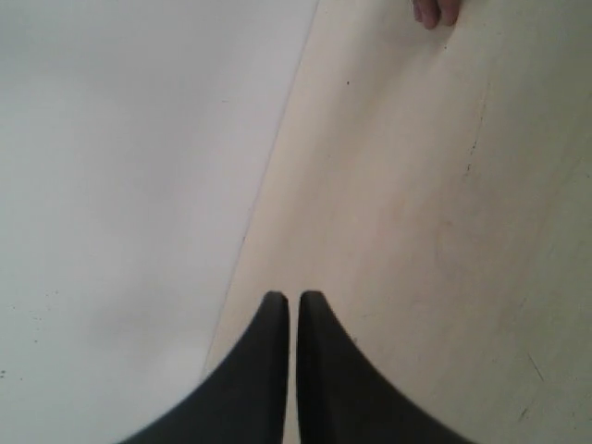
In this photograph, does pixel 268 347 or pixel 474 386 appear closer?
pixel 268 347

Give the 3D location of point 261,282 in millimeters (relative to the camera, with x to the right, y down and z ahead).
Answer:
(-47, 113, 640)

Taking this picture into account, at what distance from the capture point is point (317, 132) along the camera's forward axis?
1.839 feet

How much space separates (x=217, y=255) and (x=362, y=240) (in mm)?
365

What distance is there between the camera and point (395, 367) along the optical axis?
13.35 inches

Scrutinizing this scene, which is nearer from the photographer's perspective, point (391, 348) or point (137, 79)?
point (391, 348)

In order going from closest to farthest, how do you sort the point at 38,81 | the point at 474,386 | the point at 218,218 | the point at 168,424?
the point at 168,424
the point at 474,386
the point at 38,81
the point at 218,218

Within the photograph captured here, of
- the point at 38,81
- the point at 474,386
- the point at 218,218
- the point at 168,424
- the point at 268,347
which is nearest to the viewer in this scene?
the point at 168,424

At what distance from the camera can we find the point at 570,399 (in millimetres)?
218

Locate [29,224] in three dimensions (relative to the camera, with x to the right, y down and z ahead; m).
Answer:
(-0.360, 0.030, 0.624)

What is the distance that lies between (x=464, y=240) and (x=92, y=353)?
0.633 meters

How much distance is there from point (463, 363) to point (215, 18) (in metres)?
0.510

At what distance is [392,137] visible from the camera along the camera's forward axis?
0.404 m

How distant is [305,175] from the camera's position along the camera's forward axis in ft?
1.872

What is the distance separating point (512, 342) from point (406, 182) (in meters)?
0.153

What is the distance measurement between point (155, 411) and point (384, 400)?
0.832 m

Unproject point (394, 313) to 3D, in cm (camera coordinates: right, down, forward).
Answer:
(7.7, 8.6, 35.3)

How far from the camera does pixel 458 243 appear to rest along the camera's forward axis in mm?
304

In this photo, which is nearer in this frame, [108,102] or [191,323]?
[108,102]

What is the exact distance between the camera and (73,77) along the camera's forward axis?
0.576m

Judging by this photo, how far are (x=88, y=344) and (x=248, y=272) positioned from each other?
271mm

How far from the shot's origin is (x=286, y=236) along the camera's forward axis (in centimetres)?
58.8

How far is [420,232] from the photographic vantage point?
342mm
